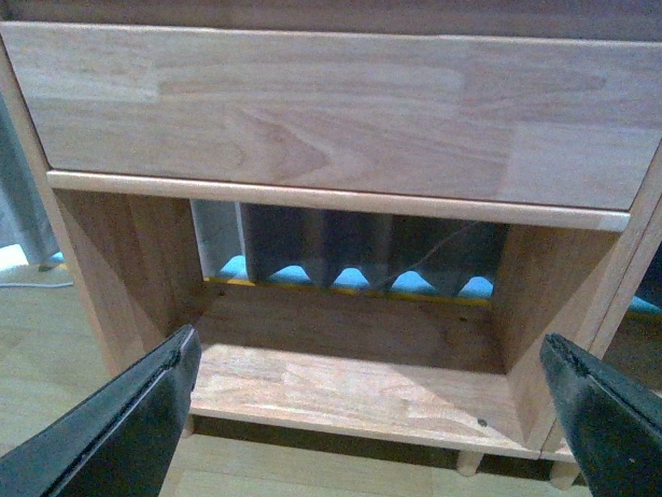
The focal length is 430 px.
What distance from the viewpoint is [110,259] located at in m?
0.52

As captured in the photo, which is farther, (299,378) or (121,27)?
(299,378)

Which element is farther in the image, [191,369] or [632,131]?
[632,131]

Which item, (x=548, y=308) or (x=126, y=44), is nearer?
(x=126, y=44)

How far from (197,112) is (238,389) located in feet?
1.42

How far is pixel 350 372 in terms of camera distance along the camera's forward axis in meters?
0.68

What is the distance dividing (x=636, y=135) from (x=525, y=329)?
30.7cm

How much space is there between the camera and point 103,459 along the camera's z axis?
0.07 meters

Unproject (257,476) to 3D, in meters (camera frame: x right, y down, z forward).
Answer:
(-0.122, 0.378, 0.704)

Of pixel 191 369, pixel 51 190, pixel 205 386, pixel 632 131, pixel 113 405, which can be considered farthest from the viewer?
pixel 205 386

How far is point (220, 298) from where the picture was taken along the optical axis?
843mm

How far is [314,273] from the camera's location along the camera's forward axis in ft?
2.98

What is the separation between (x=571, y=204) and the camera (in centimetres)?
37.1

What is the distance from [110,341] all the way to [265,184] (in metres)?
0.33

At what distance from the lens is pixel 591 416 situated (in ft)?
0.28

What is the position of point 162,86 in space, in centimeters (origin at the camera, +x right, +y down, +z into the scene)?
(-14.7, -14.1, 37.4)

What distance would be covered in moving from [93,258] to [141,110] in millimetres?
203

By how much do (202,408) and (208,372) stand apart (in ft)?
0.22

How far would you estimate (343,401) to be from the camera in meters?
0.63

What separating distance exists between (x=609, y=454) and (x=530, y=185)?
0.32 meters

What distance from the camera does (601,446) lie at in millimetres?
82

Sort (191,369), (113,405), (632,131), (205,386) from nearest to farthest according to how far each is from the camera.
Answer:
(113,405), (191,369), (632,131), (205,386)

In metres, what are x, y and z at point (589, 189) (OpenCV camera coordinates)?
(0.219, -0.050, 0.362)
